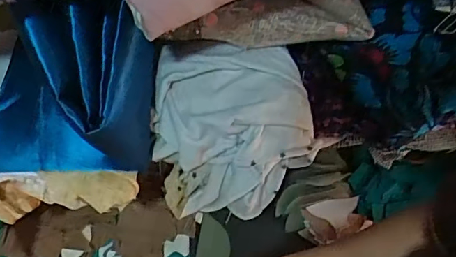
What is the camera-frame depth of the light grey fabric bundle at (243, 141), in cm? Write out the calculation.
Opposite edges: (237, 47), (238, 218)
True span across the view ≈ 20.5 cm
Span in pixels = √((238 − 237)² + (218 − 47)²) = 171 px
Focal length ≈ 470 px
Depth = focal length × true span / span in pixels = 470 × 20.5 / 171 = 56.3 cm
